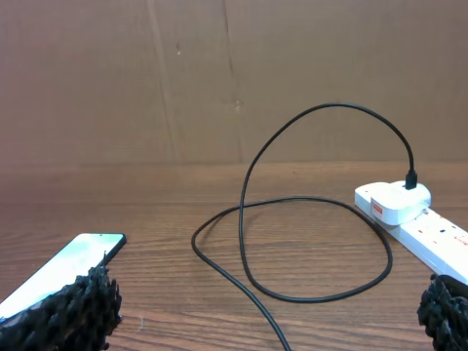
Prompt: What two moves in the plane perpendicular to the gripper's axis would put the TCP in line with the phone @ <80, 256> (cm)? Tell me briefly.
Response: You'd move 25.3 centimeters left and 19.1 centimeters down.

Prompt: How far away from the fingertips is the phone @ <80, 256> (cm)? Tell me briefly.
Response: Estimated at 40.2 centimeters.

